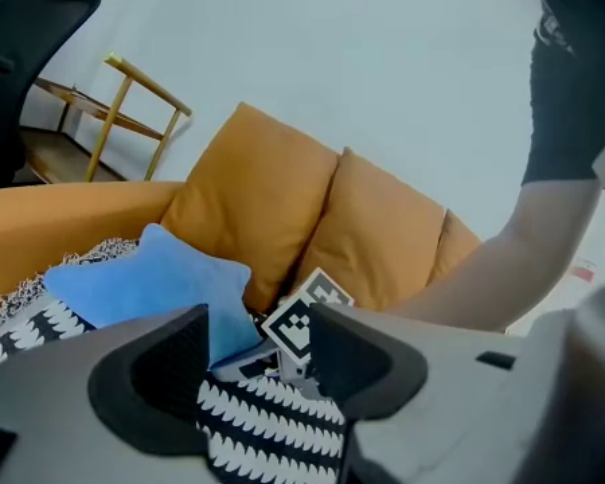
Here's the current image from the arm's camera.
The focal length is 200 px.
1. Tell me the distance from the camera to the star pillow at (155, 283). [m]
0.224m
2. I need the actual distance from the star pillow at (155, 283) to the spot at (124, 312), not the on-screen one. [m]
0.055m
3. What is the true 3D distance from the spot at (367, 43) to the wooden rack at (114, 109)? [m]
0.798m
